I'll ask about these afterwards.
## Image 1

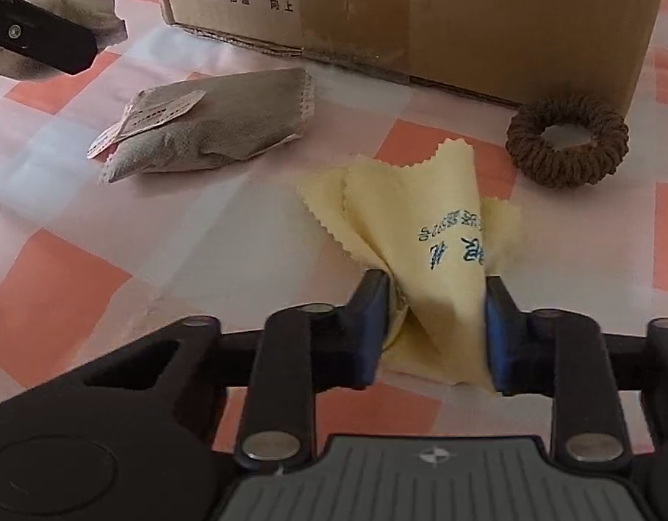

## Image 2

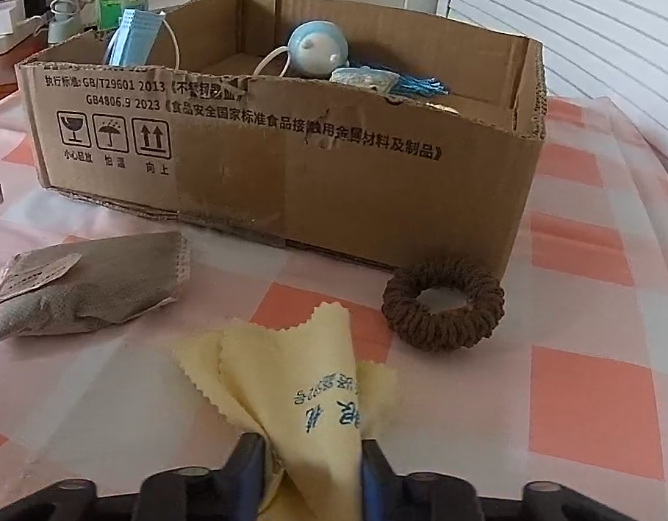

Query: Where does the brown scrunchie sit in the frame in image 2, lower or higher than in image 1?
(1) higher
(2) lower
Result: (2)
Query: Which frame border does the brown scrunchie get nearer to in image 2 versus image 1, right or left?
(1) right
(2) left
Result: (2)
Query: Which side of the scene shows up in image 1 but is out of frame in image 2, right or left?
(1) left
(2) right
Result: (1)
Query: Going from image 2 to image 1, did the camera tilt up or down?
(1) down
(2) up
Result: (1)
